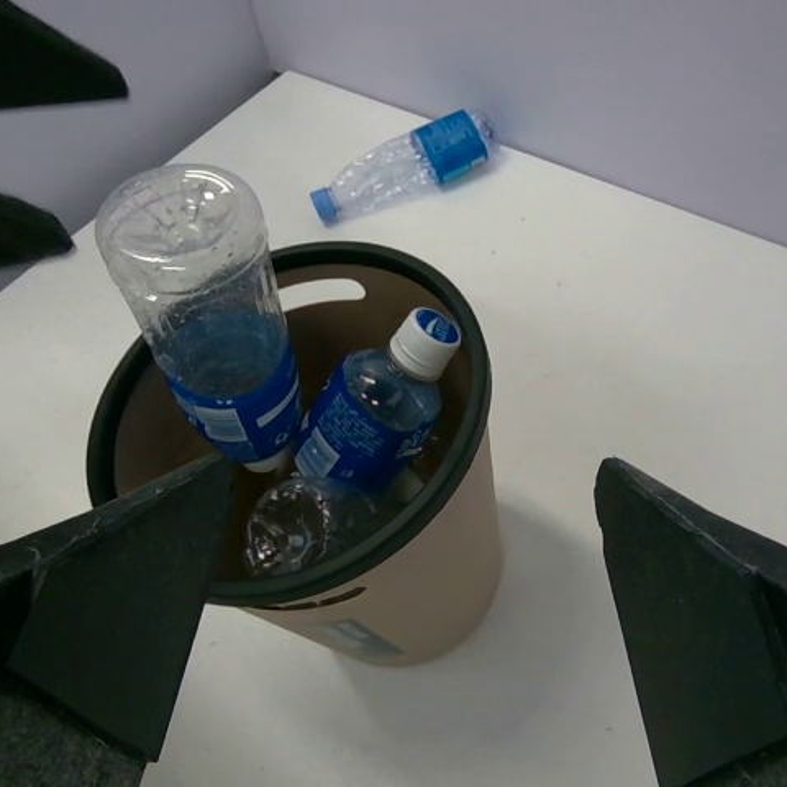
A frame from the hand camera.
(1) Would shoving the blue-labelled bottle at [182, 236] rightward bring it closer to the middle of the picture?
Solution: Yes.
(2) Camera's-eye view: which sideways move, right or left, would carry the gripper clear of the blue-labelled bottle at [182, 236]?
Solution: Right.
